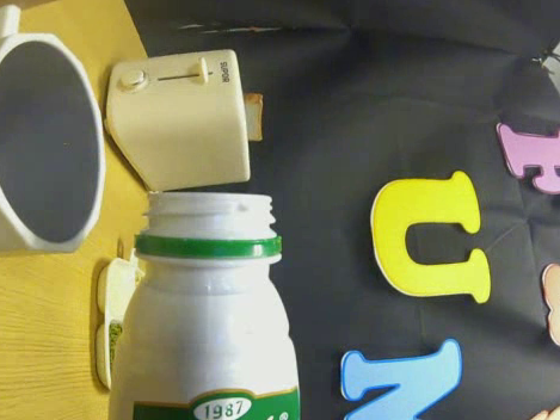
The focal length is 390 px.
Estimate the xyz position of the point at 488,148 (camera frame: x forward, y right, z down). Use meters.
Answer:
(0.846, 0.509, -0.189)

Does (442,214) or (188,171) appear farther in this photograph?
(442,214)

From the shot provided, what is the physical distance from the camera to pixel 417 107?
33.57 inches

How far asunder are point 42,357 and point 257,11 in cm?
84.2

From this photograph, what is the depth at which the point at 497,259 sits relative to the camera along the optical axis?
2.508 feet

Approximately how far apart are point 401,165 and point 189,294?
783 mm

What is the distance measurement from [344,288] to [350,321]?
0.238ft

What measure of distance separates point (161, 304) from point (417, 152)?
2.697 ft

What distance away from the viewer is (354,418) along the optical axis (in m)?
0.641

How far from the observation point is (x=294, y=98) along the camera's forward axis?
2.714 feet

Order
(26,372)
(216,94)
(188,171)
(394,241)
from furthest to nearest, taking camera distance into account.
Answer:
(394,241), (188,171), (216,94), (26,372)

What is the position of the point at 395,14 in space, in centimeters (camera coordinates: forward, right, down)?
(80.5, 29.9, -54.6)

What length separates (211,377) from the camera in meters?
0.080

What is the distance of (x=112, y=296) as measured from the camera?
13.66 inches

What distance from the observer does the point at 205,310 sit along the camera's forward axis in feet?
0.280

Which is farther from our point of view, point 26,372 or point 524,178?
point 524,178

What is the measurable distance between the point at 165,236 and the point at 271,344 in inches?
1.58

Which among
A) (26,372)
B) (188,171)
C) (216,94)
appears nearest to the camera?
(26,372)

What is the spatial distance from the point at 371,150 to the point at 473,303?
417mm

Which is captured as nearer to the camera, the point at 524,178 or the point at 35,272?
the point at 35,272

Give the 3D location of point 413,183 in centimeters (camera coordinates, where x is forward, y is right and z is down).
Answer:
(79.5, 28.3, -7.2)

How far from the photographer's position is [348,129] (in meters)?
0.817

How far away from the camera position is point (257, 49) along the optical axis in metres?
0.848
